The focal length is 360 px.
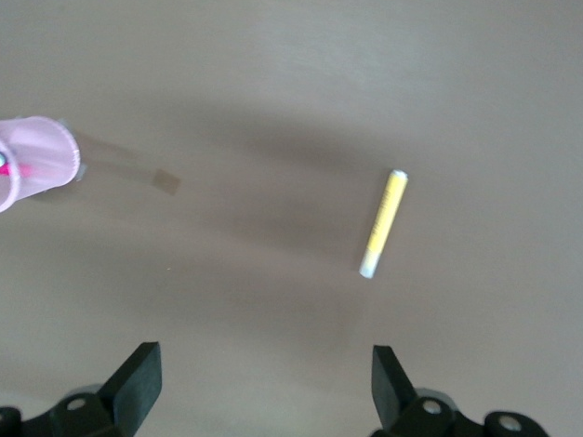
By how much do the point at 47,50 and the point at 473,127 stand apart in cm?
46.3

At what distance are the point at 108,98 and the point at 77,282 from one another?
9.87 inches

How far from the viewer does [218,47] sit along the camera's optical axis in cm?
37.1

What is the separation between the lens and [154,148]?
0.412 metres

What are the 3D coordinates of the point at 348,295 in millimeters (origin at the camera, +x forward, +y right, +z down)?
(459, 72, 98)

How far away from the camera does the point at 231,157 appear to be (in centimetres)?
41.0

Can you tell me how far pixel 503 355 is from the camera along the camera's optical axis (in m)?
0.475

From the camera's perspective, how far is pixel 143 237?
1.484 feet

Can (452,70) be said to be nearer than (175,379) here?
Yes

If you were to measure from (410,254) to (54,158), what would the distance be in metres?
0.416

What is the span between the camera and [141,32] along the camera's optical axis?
0.371 metres

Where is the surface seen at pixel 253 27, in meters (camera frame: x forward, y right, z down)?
(0.363, -0.039, -0.193)

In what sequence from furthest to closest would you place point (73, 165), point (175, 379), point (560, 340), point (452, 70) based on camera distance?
point (175, 379)
point (560, 340)
point (73, 165)
point (452, 70)

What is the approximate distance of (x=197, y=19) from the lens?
0.364 metres

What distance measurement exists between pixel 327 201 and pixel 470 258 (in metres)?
0.186

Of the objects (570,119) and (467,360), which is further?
(467,360)

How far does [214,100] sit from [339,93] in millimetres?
135

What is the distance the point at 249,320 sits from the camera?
48.3 cm

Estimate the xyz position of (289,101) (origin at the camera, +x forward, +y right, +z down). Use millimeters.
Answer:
(385, -2, -125)

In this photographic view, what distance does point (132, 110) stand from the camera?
1.310ft

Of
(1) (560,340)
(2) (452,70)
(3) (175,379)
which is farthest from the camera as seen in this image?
(3) (175,379)

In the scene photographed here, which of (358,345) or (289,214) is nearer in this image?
(289,214)

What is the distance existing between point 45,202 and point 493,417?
0.508 m
